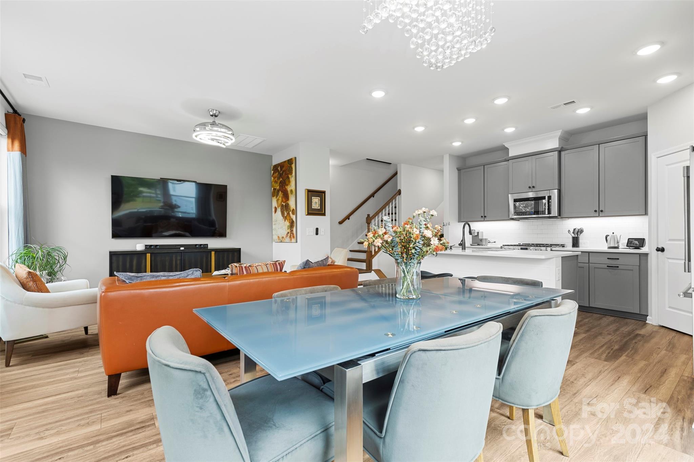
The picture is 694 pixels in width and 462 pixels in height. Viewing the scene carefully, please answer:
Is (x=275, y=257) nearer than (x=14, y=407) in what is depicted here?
No

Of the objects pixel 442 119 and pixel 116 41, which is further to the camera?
pixel 442 119

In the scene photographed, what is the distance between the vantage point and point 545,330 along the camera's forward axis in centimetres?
131

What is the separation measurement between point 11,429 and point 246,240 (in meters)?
4.35

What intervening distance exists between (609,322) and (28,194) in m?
7.69

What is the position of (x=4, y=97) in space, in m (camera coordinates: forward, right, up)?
(3.60, -3.84, 1.49)

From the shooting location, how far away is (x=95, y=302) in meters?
2.97

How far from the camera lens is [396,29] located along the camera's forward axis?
8.09 ft

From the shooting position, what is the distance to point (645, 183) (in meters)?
4.15

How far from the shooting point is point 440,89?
11.4 ft

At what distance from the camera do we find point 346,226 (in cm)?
770

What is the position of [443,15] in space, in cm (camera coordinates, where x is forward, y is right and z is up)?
(224, 67, 151)

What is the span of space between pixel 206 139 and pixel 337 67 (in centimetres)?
196

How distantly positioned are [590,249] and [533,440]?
398 centimetres

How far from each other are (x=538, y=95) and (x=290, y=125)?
315cm

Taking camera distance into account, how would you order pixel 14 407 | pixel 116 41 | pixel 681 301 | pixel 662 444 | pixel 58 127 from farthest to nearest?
pixel 58 127, pixel 681 301, pixel 116 41, pixel 14 407, pixel 662 444

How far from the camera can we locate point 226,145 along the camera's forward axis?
13.9 ft

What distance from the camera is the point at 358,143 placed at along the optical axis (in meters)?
5.52

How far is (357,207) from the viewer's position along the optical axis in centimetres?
782

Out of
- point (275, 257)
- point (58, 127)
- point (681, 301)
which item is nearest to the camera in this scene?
point (681, 301)

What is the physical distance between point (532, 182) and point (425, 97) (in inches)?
108

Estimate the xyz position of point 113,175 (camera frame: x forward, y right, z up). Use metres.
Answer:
(4.89, -3.56, 0.85)

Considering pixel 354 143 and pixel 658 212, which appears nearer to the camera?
pixel 658 212
